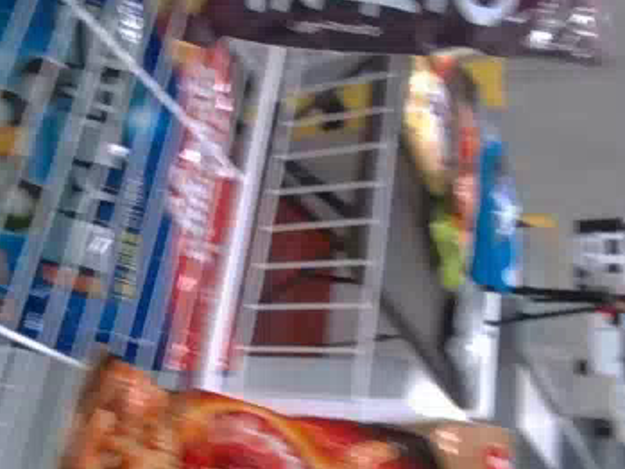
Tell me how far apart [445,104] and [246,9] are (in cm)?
102.0

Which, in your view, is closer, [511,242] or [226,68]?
[226,68]

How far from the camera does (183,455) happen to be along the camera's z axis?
0.965 ft

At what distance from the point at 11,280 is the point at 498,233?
1.459 meters

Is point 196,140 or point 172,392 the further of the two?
point 196,140

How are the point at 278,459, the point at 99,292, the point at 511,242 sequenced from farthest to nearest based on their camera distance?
the point at 511,242 > the point at 99,292 > the point at 278,459

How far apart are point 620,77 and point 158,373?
1.739m

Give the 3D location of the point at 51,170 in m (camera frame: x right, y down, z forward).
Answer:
(-0.159, -0.039, 0.415)

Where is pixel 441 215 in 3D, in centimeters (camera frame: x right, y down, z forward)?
(24.7, -3.6, 142.1)

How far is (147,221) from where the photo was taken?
0.423 m

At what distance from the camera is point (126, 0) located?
0.433 meters

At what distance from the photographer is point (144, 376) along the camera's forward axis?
339mm

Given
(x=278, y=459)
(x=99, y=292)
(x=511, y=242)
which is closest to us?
(x=278, y=459)

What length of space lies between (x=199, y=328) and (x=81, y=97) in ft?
0.531

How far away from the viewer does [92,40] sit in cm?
43.2

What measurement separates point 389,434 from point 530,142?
6.303ft

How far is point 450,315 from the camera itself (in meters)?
1.498

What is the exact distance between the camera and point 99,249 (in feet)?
1.338

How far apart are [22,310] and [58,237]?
1.89 inches

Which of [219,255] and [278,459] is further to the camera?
[219,255]

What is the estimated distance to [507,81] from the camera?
6.415ft

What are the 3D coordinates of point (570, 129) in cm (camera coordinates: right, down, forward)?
(69.8, -28.6, 203.5)

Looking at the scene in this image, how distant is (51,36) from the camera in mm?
436
